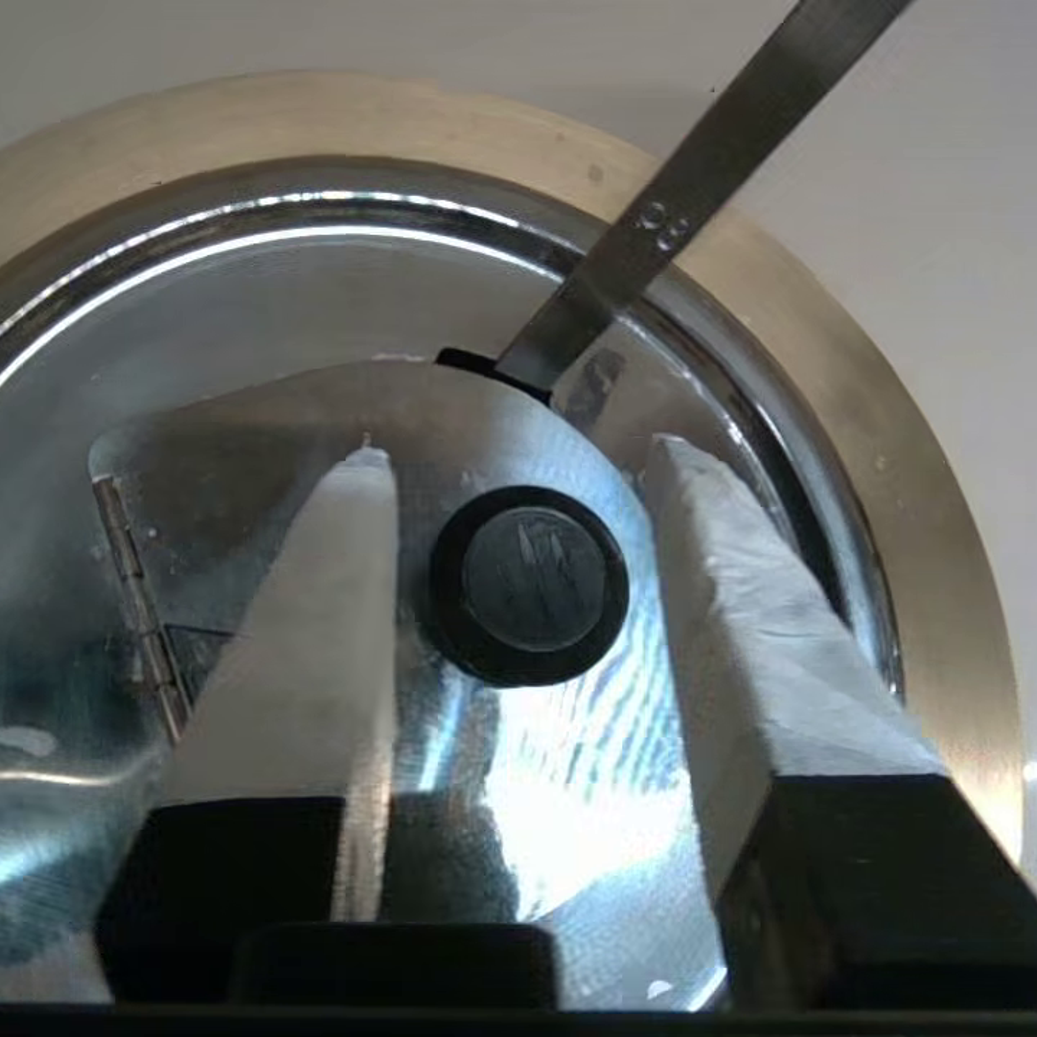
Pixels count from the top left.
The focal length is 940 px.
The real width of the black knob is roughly 43 mm.
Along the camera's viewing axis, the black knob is 198 mm out.
